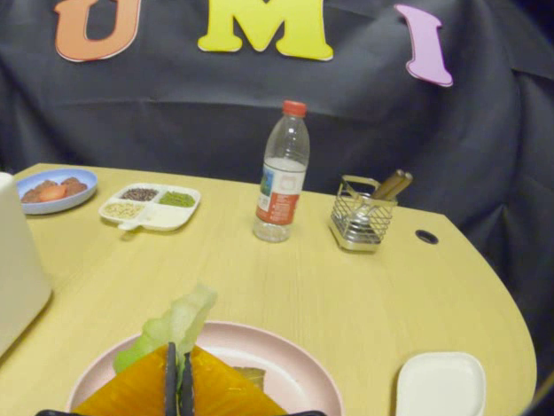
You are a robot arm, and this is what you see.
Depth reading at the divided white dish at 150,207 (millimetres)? Approx. 460 mm
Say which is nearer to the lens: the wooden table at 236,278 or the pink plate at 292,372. The pink plate
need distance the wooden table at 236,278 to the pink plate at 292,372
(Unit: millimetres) Approx. 167 mm
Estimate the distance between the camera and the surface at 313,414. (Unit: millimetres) Approx. 67 mm
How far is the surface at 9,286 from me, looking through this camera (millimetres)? Approx. 159 mm
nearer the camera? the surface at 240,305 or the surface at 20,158 The surface at 240,305
